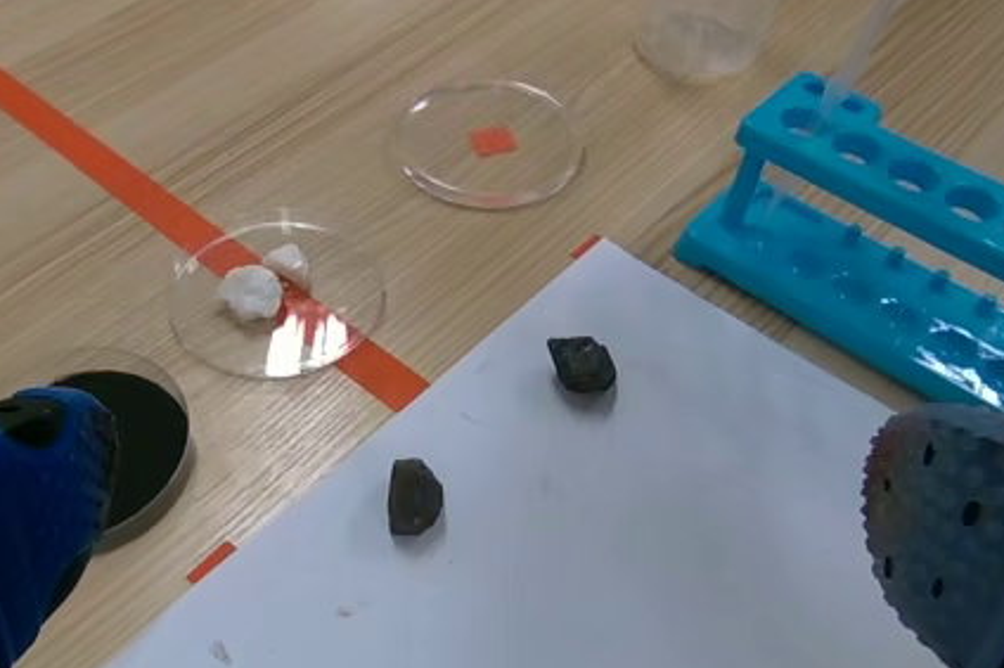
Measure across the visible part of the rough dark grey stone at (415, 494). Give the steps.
Actual span ≈ 2.7 cm
Edge pixels: (415, 460), (415, 536)
Apparent span = 536 - 460 = 76 px
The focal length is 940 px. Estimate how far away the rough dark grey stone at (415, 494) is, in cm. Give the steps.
Depth = focal length · actual span / apparent span = 940 · 2.7 / 76 = 33.4 cm
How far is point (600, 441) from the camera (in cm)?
35.9
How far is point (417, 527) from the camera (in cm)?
33.0
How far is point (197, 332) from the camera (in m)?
0.39
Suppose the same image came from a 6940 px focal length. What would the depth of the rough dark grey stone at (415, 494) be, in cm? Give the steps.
Depth = focal length · actual span / apparent span = 6940 · 2.7 / 76 = 246.6 cm
